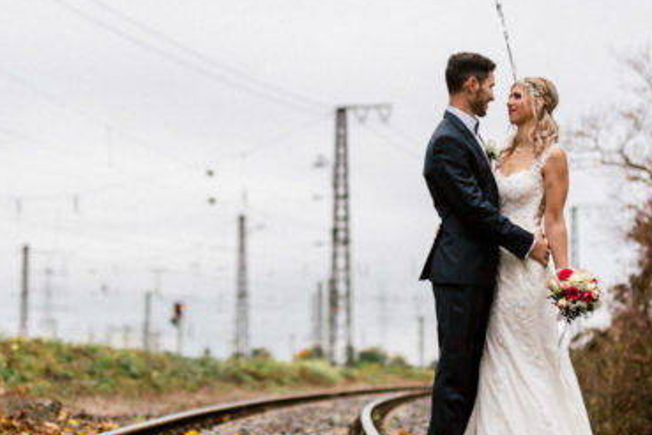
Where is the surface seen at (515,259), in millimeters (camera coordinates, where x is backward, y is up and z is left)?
(-5643, -215, -973)

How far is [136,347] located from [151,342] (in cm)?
304

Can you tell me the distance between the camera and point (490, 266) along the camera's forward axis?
18.4ft

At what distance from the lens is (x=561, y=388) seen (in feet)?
18.3

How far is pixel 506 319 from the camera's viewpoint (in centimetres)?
561

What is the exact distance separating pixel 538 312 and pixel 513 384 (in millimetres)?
391

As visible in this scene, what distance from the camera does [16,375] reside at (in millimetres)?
16274

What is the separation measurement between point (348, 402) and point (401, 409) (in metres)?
2.69

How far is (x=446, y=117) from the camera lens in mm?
5620

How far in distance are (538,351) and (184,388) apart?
57.1 feet

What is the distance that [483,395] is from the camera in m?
5.62

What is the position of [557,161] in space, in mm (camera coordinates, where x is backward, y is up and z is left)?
(-5578, 284, -1174)

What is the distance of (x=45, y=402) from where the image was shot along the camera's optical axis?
1401cm

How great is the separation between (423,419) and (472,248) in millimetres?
8565

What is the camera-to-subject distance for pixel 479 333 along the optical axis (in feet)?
18.4

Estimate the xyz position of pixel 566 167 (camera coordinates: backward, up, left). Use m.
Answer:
(-5.62, 0.26, -1.23)

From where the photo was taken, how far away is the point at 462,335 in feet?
17.9
